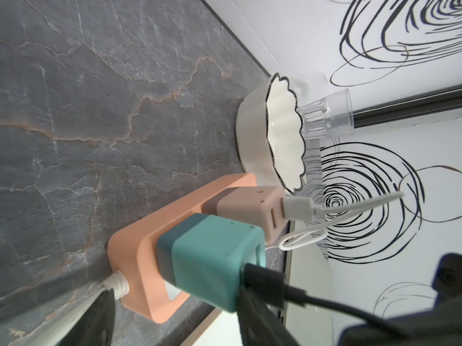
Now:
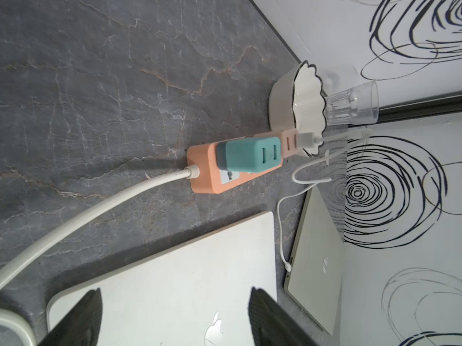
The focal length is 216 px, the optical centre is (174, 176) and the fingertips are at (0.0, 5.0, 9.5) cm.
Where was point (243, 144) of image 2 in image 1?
[202, 261]
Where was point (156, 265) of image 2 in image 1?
out of view
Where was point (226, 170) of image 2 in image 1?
[175, 285]
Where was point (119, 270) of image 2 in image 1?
out of view
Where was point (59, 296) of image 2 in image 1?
out of view
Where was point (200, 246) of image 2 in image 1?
out of view
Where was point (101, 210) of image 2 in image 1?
out of view
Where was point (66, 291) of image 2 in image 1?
out of view
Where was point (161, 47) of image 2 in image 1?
[35, 72]
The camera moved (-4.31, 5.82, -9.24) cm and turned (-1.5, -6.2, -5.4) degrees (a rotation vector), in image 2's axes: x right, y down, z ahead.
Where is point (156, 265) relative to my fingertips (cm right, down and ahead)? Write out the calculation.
Match in image 1: out of view, so can't triangulate
Depth: about 19.1 cm
Right of the camera: about -1.6 cm
Down from the camera: about 7.4 cm
Offset = (right, down, depth) - fingertips = (-1.6, 7.4, 19.1) - (0.0, 5.0, 9.5) = (-1.6, 2.4, 9.6) cm
If I closed now, would that point be between the fingertips? no
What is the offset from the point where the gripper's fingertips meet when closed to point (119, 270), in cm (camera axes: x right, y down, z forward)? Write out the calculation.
Match in image 1: out of view, so can't triangulate
Depth: about 17.3 cm
Right of the camera: about -4.4 cm
Down from the camera: about 7.0 cm
Offset = (right, down, depth) - fingertips = (-4.4, 7.0, 17.3) - (0.0, 5.0, 9.5) = (-4.4, 2.0, 7.8) cm
If I closed now, would that point be between the fingertips? no
